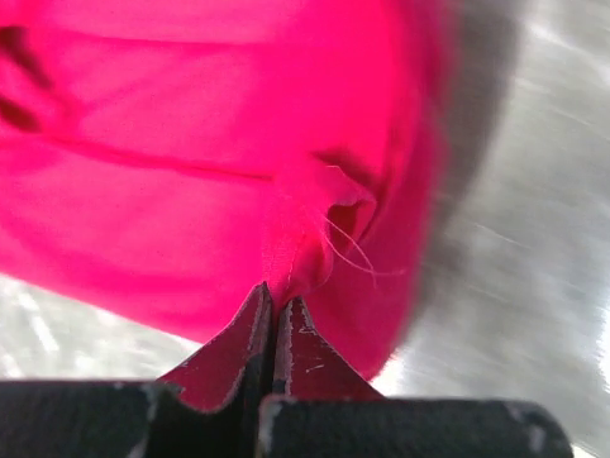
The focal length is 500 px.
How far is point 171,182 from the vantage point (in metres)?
0.25

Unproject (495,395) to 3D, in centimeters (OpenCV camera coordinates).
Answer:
(7.8, 6.8, 20.0)

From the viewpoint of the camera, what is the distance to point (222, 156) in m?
0.24

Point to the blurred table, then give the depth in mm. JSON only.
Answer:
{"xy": [581, 189], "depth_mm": 184}

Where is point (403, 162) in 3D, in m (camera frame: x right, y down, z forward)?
(0.039, -0.026, 0.198)

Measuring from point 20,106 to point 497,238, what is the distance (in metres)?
0.26

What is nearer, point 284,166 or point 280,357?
point 280,357

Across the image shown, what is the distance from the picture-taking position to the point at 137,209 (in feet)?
0.87

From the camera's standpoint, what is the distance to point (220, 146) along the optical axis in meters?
0.24

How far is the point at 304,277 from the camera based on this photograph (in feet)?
0.45

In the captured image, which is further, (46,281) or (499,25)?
(46,281)

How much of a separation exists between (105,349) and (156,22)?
0.604 ft

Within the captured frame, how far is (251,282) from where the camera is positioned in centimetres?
24.1

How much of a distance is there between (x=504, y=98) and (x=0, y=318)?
1.083 feet

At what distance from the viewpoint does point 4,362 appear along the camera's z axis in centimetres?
32.7

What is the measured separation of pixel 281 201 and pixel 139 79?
0.11 meters

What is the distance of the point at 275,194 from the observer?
0.741 feet

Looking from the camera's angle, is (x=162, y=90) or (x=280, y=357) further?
(x=162, y=90)
